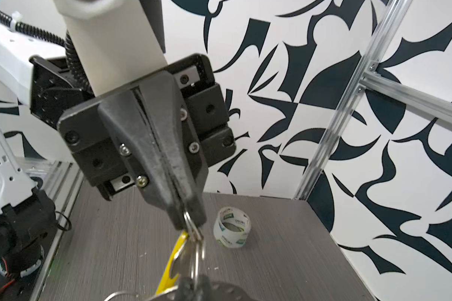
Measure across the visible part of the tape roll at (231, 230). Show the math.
Physical span ~ 9.9 cm
Edge pixels: (226, 247), (238, 209)
Apparent span = sqrt((238 - 226)**2 + (247 - 209)**2) = 40 px
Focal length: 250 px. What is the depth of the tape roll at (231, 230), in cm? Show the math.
Distance from the camera = focal length * physical span / apparent span = 250 * 9.9 / 40 = 61.9 cm
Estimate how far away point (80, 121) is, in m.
0.141
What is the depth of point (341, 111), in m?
0.761
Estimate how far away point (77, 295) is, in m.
0.448
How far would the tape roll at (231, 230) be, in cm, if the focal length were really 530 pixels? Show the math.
Distance from the camera = focal length * physical span / apparent span = 530 * 9.9 / 40 = 131.2 cm
